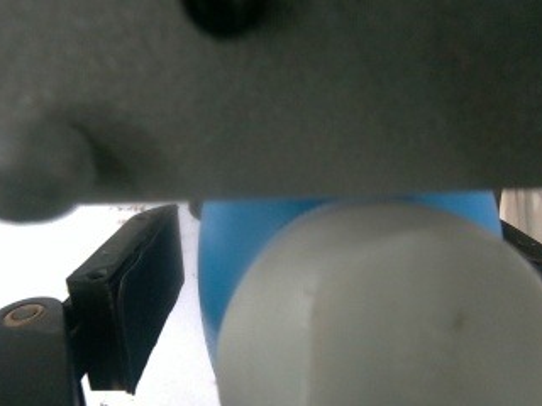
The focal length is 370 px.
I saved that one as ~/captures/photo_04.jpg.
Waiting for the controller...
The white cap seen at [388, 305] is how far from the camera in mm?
53 mm
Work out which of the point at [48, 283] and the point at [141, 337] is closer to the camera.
the point at [141, 337]
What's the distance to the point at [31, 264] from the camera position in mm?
306 mm
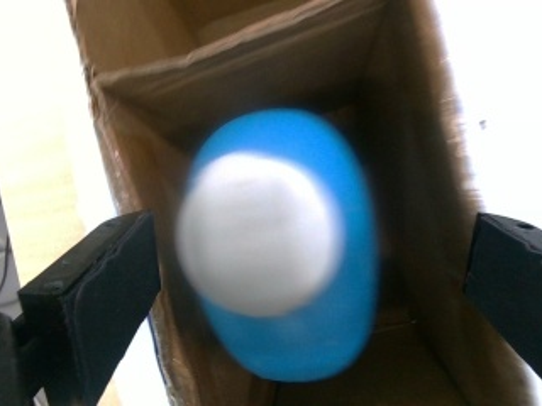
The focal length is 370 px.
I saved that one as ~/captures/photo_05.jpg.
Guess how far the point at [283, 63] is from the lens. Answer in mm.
134 mm
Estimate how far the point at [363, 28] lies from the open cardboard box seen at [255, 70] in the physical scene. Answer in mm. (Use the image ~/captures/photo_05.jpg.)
40 mm
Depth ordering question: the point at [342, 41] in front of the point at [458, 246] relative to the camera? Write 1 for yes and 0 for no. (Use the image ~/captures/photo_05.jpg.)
0
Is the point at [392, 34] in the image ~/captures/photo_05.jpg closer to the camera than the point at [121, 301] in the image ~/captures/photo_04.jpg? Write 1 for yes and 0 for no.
0
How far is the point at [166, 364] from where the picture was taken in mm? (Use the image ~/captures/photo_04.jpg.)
308 mm
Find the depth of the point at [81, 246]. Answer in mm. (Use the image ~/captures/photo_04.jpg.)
303 mm
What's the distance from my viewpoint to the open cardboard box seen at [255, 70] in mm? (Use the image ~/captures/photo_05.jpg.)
133 mm
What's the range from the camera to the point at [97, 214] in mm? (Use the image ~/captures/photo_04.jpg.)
301 mm
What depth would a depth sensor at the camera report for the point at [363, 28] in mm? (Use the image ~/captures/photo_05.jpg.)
123 mm
